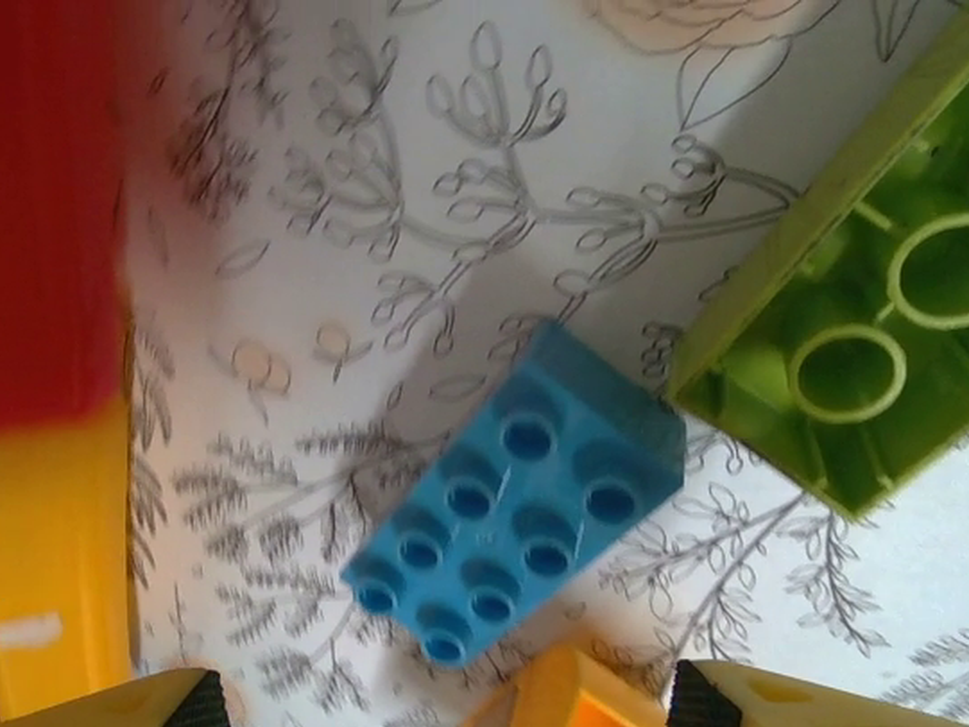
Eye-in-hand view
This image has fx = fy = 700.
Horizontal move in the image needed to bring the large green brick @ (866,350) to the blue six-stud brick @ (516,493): left.
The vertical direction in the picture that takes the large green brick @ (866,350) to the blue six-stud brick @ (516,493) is down.
